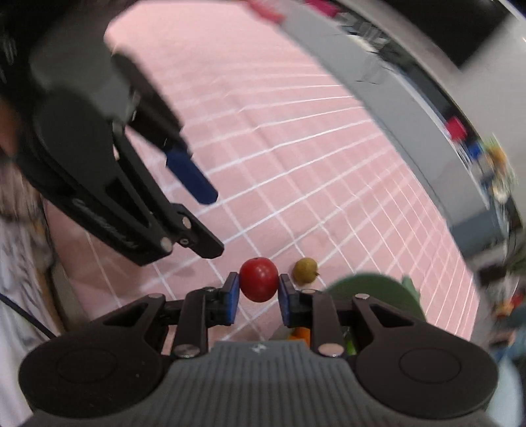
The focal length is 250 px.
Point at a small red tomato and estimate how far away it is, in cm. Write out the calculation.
Pixel: (258, 273)
Endpoints: (257, 257), (260, 302)
Span in pixels = √((260 − 257)² + (302 − 257)²) = 45 px
Real span ≈ 2.8 cm
Distance = focal length × real span / span in pixels = 250 × 2.8 / 45 = 15.6 cm
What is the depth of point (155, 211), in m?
0.110
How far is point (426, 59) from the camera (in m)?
1.139
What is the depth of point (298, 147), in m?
0.346
